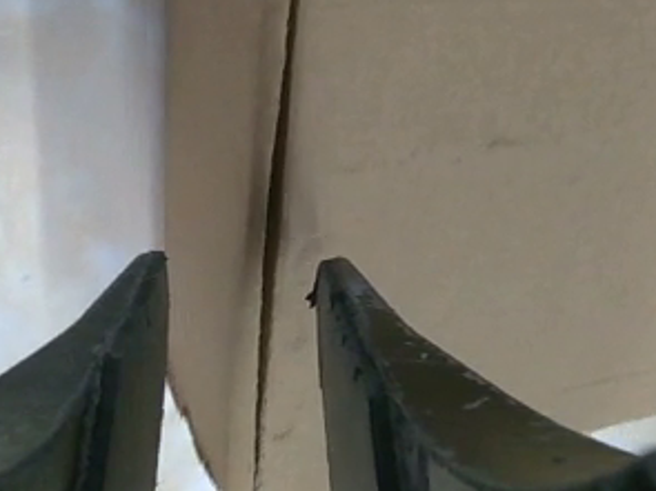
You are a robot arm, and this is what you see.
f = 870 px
### How far away does the spot at pixel (294, 312) sit from the point where this was shot (cm)? No need to be exact. Leave out the unit.
18

### how far apart the spot at pixel (110, 267) and the spot at pixel (554, 76)
(Unit: cm) No need to be exact. Leave out the unit.
11

### How much distance lies between the spot at pixel (443, 254) and the spot at pixel (239, 92), point to point (cm)? No need to be exact. Leave out the unit.
6

### Along the viewing direction, how far away is the spot at pixel (239, 92) (cm)? No need to be exact. Leave out the unit.
16

### What is the true 3D distance from the spot at pixel (294, 312) to the spot at pixel (559, 252) (cm)? No need to be exact. Leave out the unit.
7

### From where the camera stands, is the spot at pixel (405, 356) or the spot at pixel (110, 267) closer?
spot at pixel (405, 356)

